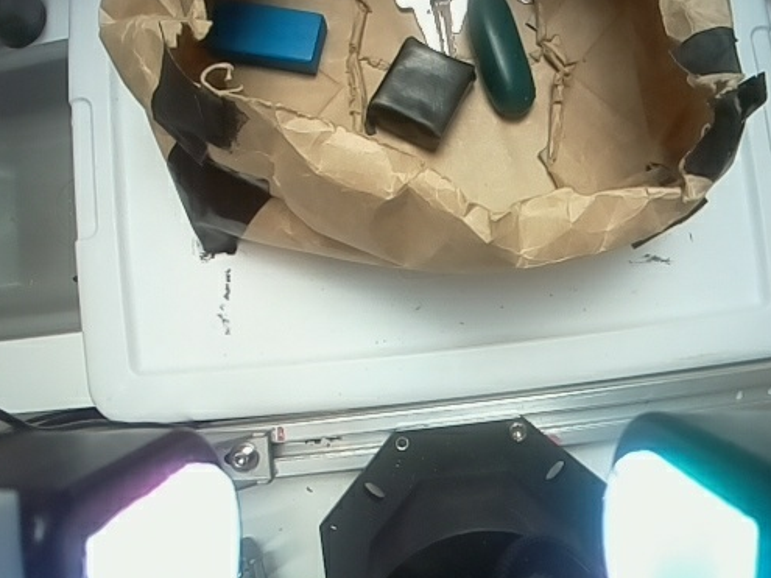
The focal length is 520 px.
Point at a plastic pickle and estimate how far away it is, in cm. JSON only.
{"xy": [500, 50], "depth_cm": 27.1}
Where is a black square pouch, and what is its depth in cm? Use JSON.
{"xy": [422, 89], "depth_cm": 27.2}
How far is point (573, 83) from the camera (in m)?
0.285
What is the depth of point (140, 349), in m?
0.284
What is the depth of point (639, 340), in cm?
28.1
